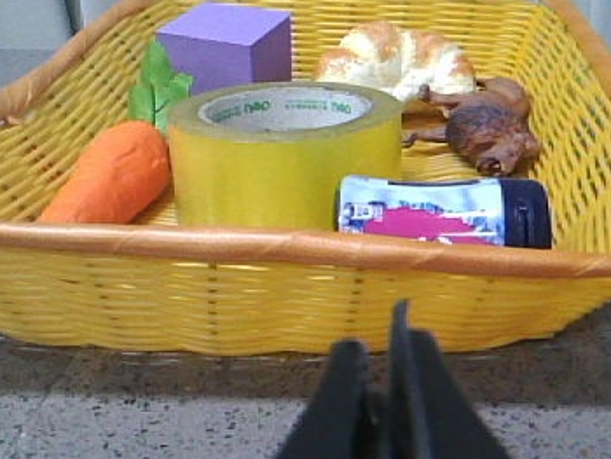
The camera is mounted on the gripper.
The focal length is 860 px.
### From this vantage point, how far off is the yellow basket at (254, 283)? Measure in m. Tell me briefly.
I'd say 0.271 metres.

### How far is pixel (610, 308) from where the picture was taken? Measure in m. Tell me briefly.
0.339 metres, roughly.

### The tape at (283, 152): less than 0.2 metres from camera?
No

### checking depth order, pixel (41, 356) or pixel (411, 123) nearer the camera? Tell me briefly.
Pretty sure it's pixel (41, 356).

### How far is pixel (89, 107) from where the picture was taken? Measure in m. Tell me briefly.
That's 0.477 metres.

